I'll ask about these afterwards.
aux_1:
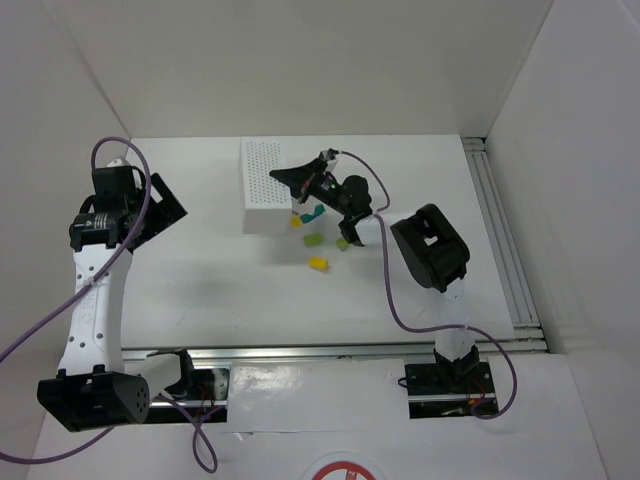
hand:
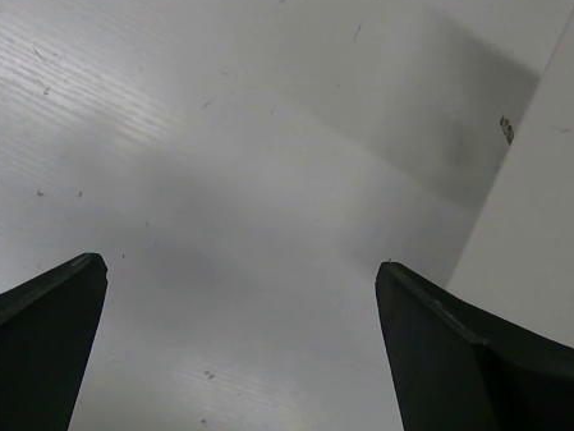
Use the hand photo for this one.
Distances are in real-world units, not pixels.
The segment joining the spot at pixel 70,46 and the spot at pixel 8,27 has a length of 0.039 m.
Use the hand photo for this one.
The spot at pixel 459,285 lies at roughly 0.269 m from the camera.
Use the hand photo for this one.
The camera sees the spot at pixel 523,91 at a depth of 0.464 m.
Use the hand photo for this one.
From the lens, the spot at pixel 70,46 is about 0.325 m away.
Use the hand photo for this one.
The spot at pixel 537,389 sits 0.066 m from the camera.
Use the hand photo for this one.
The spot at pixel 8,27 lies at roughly 0.310 m from the camera.
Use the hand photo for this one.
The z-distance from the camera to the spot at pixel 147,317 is 0.374 m.
